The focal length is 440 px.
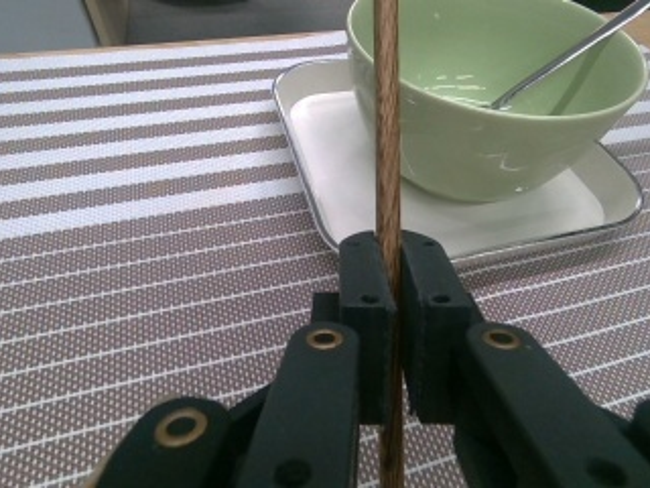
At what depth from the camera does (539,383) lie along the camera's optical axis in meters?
0.060

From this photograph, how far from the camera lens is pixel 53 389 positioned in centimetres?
14.8

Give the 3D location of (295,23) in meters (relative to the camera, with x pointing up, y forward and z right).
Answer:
(0.784, 1.567, -0.104)

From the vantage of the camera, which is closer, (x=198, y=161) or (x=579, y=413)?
(x=579, y=413)

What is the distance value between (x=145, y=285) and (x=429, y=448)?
0.392ft

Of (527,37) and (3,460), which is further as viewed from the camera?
(527,37)

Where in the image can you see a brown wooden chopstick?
(386, 123)

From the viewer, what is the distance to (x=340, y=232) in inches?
7.57

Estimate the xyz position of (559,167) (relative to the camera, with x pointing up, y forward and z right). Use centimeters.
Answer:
(3.1, 17.3, 9.4)

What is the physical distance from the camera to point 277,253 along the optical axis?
18.7 cm

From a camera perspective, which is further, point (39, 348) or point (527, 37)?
point (527, 37)

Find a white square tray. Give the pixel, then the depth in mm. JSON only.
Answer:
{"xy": [338, 153], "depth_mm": 224}

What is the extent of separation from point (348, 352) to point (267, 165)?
0.165m

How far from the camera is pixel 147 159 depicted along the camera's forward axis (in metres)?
0.220

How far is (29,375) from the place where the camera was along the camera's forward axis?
5.93 inches

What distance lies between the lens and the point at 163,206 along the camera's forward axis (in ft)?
0.659

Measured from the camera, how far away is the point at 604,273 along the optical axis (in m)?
0.186

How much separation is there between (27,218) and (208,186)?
3.02 inches

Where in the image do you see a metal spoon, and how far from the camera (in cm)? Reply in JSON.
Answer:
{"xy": [571, 51], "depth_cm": 19.3}

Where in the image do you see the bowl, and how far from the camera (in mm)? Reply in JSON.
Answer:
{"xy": [521, 133], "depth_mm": 145}

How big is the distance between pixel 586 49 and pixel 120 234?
8.67 inches
